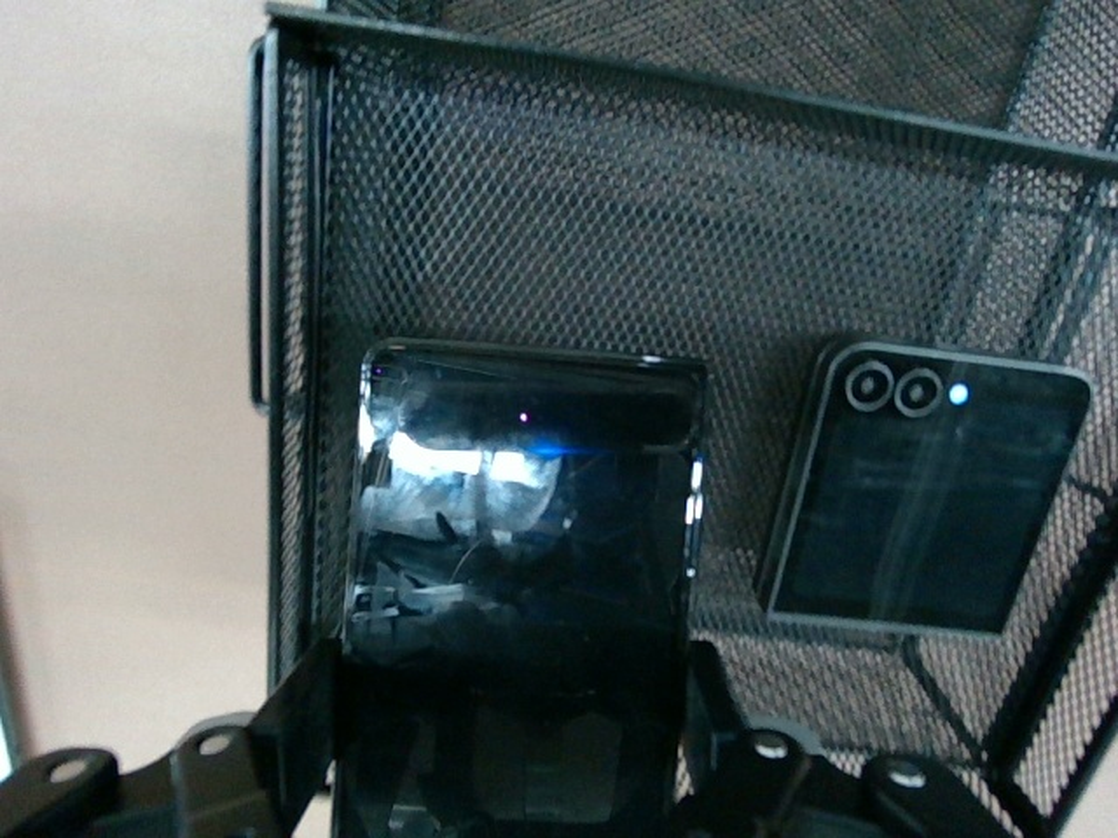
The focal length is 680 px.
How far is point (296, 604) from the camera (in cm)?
18.8
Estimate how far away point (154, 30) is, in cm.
26.1
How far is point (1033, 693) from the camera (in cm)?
22.4
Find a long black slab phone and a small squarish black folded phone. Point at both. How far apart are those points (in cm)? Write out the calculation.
Long black slab phone: pixel (523, 559), depth ≈ 13.9 cm
Small squarish black folded phone: pixel (924, 498), depth ≈ 18.1 cm
Offset in the image plane ≈ 10.6 cm
Depth offset = 18.1 − 13.9 = 4.2 cm
Total distance = √(offset in the image plane² + depth offset²) = √(10.6² + 4.2²) = 11.4 cm
